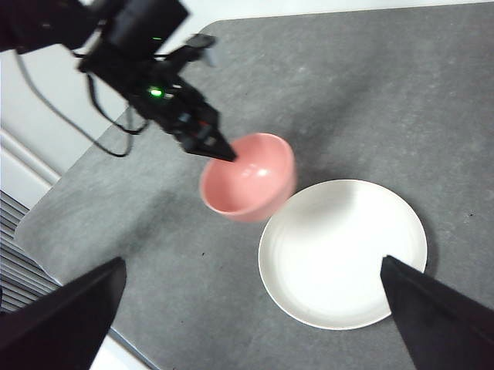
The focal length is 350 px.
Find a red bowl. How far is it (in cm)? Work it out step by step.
Pixel: (248, 187)
Endpoints: (213, 210), (290, 147)
Size in pixels = sqrt((290 - 213)**2 + (210 - 147)**2) = 99 px
Physical size ~ 12.8 cm
Depth = focal length * physical size / size in pixels = 350 * 12.8 / 99 = 45.3 cm
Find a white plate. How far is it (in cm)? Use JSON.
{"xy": [343, 255], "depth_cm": 43.7}
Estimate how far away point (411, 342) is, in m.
0.104
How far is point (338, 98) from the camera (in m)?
0.622
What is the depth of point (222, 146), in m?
0.451
